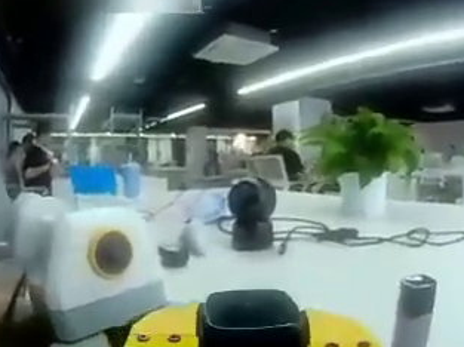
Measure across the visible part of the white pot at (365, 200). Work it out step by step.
Physical size ≈ 13.4 cm
Edges: (341, 195), (386, 195)
Size in pixels = 386 - 341 = 45 px
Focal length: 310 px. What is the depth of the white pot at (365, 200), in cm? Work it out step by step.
Depth = focal length * physical size / size in pixels = 310 * 13.4 / 45 = 92.3 cm
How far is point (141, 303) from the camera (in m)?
0.16
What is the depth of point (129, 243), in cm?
15.7
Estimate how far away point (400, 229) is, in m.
0.70
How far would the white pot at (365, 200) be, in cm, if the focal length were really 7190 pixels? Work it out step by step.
Depth = focal length * physical size / size in pixels = 7190 * 13.4 / 45 = 2141.0 cm
